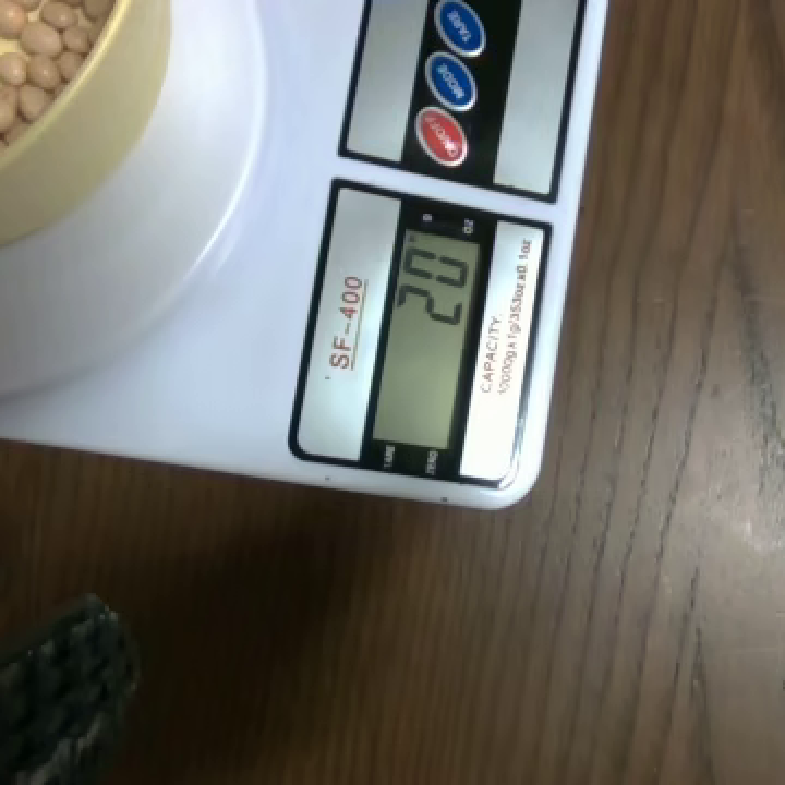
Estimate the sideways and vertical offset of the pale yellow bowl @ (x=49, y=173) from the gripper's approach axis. Left 2.8 inches / up 2.1 inches
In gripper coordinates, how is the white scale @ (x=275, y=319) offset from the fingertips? Left 1.7 inches / up 0.6 inches / forward 3.4 inches
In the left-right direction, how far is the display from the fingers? Left 0.3 inches
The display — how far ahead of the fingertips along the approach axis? 3.7 inches
